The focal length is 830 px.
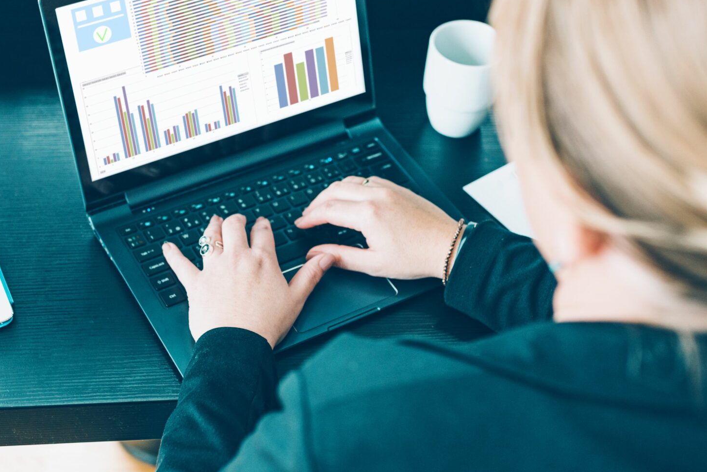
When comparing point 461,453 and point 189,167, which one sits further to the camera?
point 189,167

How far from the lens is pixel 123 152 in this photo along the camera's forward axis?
889mm

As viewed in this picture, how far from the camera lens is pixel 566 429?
1.54ft

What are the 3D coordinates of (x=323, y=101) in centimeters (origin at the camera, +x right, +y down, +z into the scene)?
(-4, -16, 100)

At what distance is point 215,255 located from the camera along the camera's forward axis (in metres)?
0.86

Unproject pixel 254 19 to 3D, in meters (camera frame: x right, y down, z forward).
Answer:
(-0.11, -0.24, 0.90)

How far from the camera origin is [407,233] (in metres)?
0.89

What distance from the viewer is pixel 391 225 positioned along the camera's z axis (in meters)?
0.89

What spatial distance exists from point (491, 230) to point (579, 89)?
1.51 feet

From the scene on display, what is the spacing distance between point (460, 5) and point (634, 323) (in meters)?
0.78

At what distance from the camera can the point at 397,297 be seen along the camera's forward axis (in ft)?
2.92

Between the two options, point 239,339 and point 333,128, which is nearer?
point 239,339

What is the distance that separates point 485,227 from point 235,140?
30cm

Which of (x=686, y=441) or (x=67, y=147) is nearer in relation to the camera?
(x=686, y=441)

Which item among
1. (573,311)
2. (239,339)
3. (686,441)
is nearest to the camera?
(686,441)

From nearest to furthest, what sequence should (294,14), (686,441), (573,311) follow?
(686,441) → (573,311) → (294,14)

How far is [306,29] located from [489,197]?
30cm

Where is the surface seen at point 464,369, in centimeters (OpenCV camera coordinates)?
(7, 8, 50)

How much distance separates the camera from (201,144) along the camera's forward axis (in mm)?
940

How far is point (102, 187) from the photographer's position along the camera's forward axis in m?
0.89

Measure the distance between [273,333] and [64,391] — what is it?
210 mm

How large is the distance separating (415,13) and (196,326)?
1.99ft

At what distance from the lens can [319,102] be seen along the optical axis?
993mm
